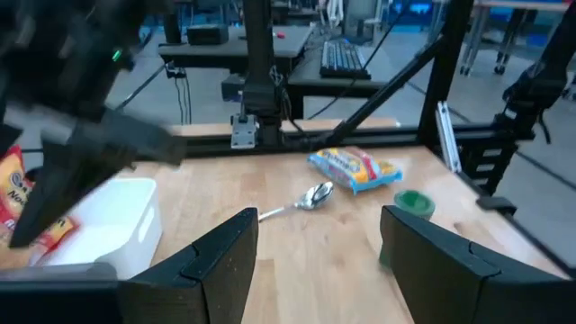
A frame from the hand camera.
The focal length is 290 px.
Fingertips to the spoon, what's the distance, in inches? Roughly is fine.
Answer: Roughly 15 inches.
